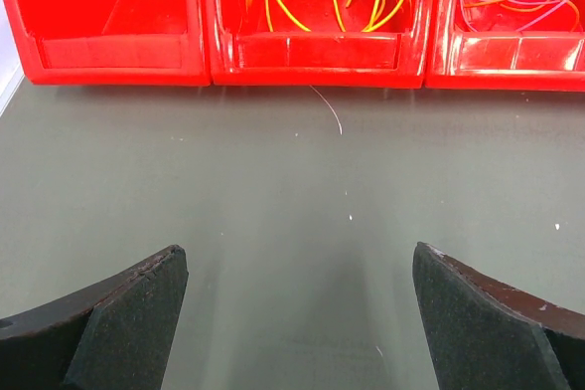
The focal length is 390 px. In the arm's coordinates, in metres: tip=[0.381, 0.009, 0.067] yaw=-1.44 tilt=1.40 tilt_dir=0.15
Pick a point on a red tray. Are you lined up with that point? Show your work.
Red tray: at (89, 23)
Going straight down, the gripper lands at: (306, 294)
Error right in the picture ~ -0.154 m
Error up in the picture ~ 0.193 m
Picture right, in the arm's axes = (cos(yaw), sin(yaw)) = (cos(-1.44), sin(-1.44)) = (0.130, -0.991)
Picture up, in the arm's axes = (-sin(yaw), cos(yaw)) = (0.991, 0.130)
Move = error right * picture right + error up * picture up = -0.154 * (0.130, -0.991) + 0.193 * (0.991, 0.130) = (0.171, 0.178) m
New position = tip + move = (0.381, 0.009) + (0.171, 0.178) = (0.552, 0.187) m
Length of the move = sqrt(0.171**2 + 0.178**2) = 0.247 m
Lined up (within 0.02 m)? 0.247 >= 0.02, so no
